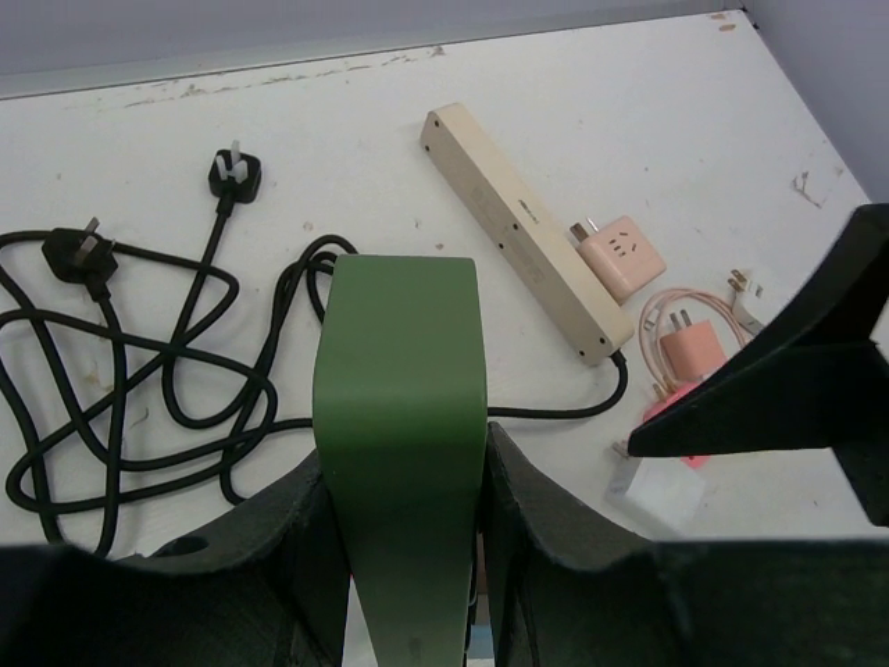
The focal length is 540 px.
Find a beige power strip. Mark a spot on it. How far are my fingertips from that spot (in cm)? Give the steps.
Where the fingertips would meet: pixel (423, 427), depth ≈ 14.8 cm
Beige power strip: pixel (525, 232), depth ≈ 42.9 cm
Forward = object depth − fingertip depth = 42.9 − 14.8 = 28.1 cm
Right of the fingertips ≈ 6.5 cm
Down from the fingertips ≈ -10.8 cm
Total distance = √(forward² + right² + down²) = √(28.1² + 6.5² + (-10.8)²) = 30.8 cm
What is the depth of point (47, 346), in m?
0.33
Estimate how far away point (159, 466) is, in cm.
33.1
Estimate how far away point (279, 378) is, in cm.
38.5
